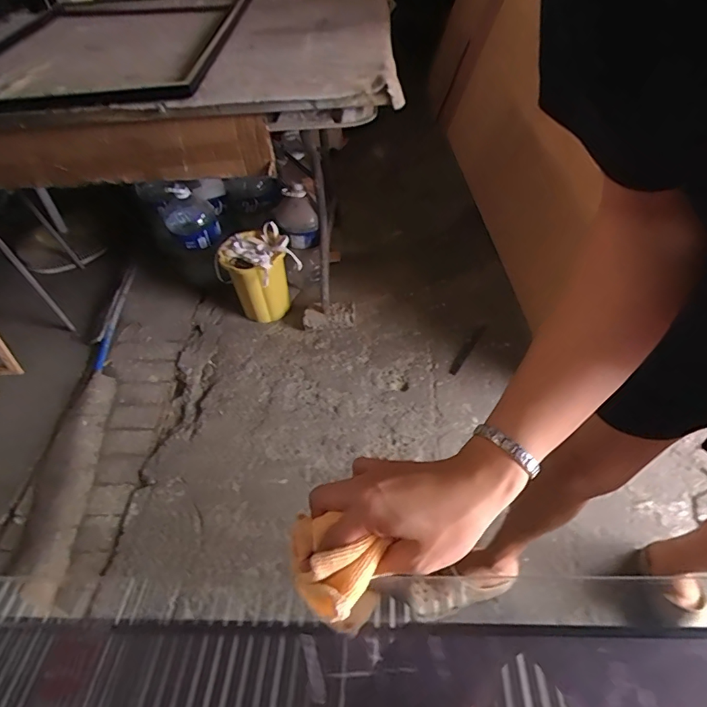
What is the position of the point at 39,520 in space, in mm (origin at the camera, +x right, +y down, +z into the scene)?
(-803, 428, 1166)

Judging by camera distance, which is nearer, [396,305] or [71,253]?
[396,305]

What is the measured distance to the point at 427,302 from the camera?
65.17 inches

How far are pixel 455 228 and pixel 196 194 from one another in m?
1.10

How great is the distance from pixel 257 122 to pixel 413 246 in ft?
3.26

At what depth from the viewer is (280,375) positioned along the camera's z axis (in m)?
1.48

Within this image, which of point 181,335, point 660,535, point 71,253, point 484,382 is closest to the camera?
point 660,535

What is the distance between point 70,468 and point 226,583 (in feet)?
1.94

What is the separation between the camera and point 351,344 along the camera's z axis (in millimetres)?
1552

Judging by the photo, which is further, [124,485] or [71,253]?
[71,253]

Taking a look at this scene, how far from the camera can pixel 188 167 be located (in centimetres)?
115.9

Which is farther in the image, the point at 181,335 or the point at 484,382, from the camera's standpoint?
the point at 181,335

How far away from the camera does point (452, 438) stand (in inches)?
49.72

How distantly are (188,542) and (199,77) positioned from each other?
112.0 cm

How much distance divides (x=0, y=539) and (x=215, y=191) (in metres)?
1.29

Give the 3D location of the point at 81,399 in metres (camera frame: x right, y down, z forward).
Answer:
(-0.853, 0.144, 1.428)

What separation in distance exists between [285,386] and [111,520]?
59.0 centimetres

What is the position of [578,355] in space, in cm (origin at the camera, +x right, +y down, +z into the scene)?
(16.1, 0.2, 32.6)

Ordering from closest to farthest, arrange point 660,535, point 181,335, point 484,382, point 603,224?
1. point 603,224
2. point 660,535
3. point 484,382
4. point 181,335

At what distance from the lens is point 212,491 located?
3.976ft

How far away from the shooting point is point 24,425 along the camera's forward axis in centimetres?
152.8

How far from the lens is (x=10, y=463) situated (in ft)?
4.51

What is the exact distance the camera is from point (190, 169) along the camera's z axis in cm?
117.3
